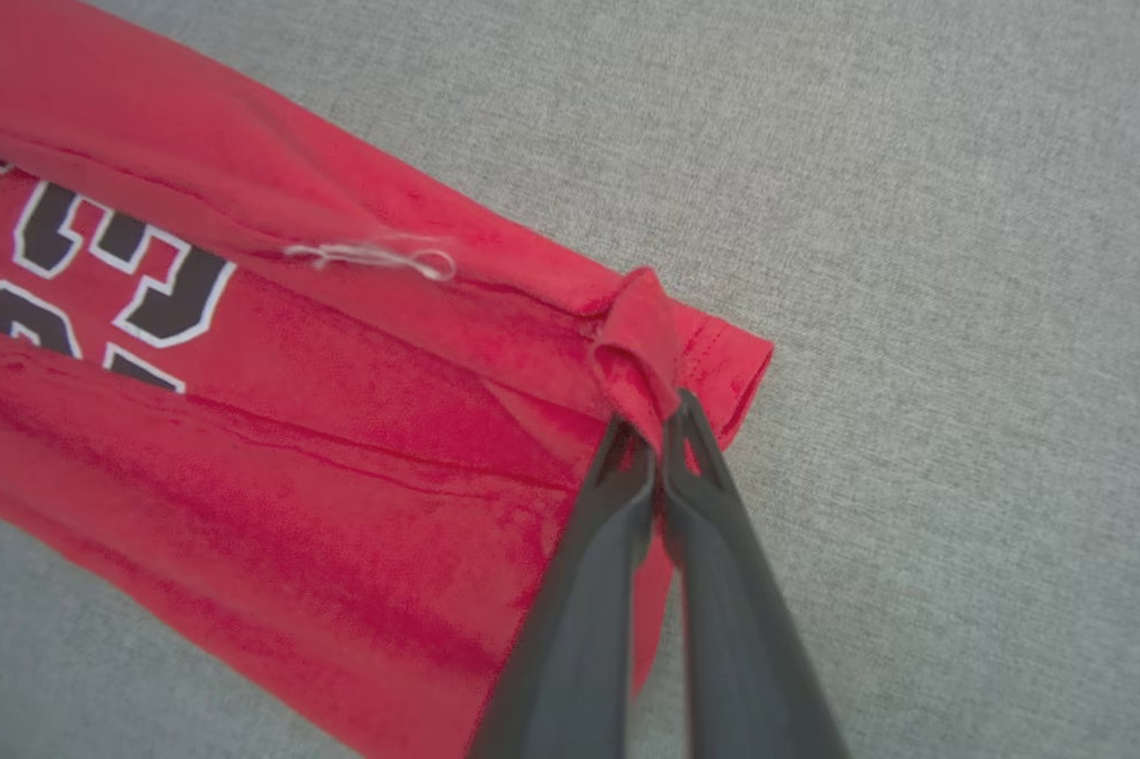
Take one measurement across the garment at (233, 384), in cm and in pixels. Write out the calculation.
Real size ≈ 14.3 cm
Endpoints: (132, 597), (352, 137)
Size in pixels = sqrt((352 - 132)^2 + (597 - 137)^2) = 510 px
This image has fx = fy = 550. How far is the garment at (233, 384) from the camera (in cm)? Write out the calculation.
Depth = focal length * real size / size in pixels = 550 * 14.3 / 510 = 15.4 cm
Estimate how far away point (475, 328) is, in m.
0.147
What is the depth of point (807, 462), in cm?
14.6
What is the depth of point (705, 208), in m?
0.161
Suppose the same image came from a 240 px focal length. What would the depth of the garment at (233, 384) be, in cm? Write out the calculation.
Depth = focal length * real size / size in pixels = 240 * 14.3 / 510 = 6.7 cm
